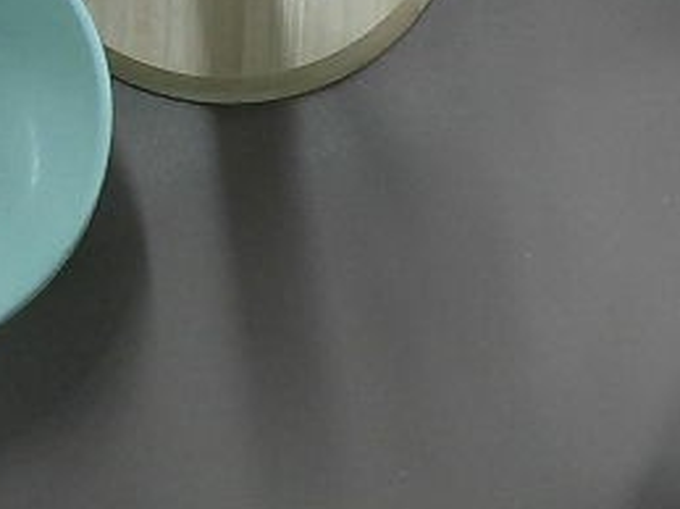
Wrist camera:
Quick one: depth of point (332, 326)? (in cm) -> Depth: 36.9 cm.
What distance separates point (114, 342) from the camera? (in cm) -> I'd say 36.8 cm.
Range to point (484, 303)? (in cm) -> About 37.1 cm from the camera.
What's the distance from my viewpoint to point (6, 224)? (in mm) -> I'd estimate 362 mm.
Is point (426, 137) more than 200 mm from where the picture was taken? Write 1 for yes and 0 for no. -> 1
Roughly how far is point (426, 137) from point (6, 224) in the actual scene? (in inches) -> Estimated: 5.1 in.
